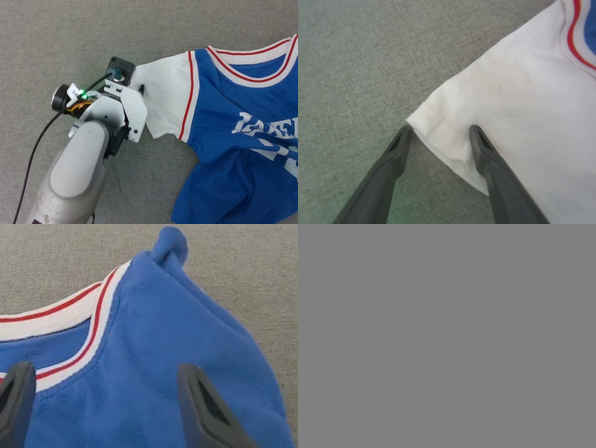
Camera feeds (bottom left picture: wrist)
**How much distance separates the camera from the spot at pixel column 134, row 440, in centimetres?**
about 15.9 cm

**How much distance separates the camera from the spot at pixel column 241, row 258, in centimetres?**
about 29.5 cm

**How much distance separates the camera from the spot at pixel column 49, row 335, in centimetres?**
about 22.1 cm

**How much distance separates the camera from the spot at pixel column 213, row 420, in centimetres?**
about 8.7 cm

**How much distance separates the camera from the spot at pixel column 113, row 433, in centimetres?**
about 16.3 cm

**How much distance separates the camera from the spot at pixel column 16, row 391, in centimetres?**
about 9.0 cm

